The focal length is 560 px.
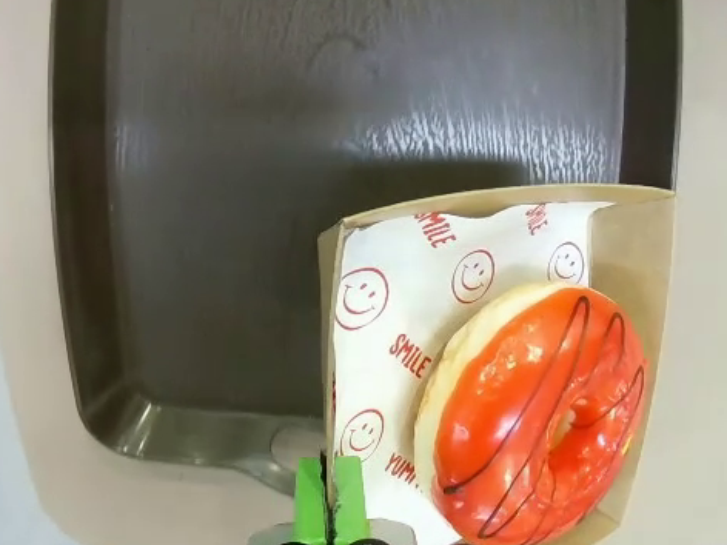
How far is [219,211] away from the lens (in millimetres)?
257

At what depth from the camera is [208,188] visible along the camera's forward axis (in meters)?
0.26

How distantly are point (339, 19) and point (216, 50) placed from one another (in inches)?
2.27

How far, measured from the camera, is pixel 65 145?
9.11 inches

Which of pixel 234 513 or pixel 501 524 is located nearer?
pixel 501 524

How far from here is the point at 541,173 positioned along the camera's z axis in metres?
0.25

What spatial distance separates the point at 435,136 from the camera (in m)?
0.25

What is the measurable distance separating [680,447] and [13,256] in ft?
1.34

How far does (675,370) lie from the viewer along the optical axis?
28.2cm

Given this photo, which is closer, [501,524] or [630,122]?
[501,524]

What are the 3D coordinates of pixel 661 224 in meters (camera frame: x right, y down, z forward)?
(0.100, -0.018, 0.169)

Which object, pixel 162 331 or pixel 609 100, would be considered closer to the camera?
pixel 609 100

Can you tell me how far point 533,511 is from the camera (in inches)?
6.50

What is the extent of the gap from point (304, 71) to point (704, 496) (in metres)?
0.36

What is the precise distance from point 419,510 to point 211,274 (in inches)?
6.01

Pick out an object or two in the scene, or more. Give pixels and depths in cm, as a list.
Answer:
- box [641,248]: 17.5 cm
- red donut [533,410]: 15.5 cm

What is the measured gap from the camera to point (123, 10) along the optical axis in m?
0.23

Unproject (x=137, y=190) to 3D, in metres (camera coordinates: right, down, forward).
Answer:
(-0.109, -0.041, 0.254)
